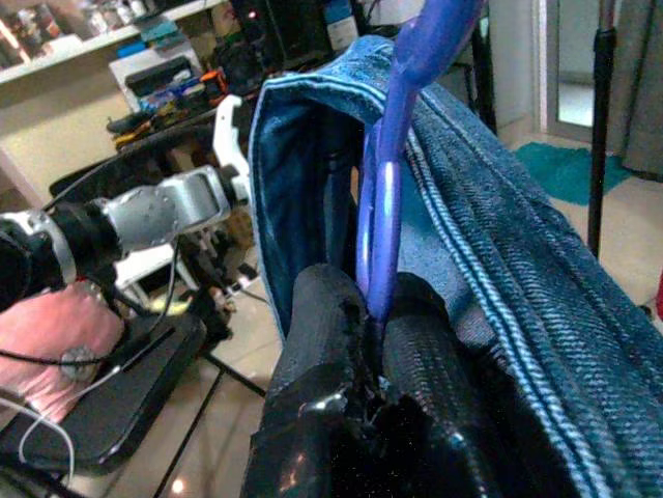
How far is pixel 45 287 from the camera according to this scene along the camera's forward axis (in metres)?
0.32

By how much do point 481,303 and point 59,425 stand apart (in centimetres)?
109.6

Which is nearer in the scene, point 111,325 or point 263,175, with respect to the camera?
point 263,175

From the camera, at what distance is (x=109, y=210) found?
1.152 ft

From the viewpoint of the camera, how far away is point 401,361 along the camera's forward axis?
0.07m

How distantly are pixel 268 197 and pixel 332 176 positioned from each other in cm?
2.7

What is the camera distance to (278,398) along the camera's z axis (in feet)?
0.20

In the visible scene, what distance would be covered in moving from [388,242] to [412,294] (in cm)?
1.2

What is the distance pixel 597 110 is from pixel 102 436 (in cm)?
110.2

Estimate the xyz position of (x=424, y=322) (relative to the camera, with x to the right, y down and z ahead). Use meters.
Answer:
(0.016, 0.014, 0.073)

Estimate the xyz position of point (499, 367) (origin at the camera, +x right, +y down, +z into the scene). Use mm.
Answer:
(29, 21, 70)

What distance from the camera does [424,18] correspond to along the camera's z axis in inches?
2.28

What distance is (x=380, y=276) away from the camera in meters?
0.08

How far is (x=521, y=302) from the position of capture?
6.6cm

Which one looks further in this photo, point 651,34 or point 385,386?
point 651,34

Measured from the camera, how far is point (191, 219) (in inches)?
15.03

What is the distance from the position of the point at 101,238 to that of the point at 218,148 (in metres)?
0.12

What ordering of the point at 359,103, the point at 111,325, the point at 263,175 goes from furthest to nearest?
the point at 111,325 > the point at 263,175 > the point at 359,103

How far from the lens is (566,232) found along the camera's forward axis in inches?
3.41

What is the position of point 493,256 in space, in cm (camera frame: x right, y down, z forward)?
(2.8, 0.2, 7.1)

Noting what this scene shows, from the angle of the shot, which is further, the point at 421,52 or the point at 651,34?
the point at 651,34

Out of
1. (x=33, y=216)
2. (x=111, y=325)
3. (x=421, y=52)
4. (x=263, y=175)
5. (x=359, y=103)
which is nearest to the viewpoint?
(x=421, y=52)
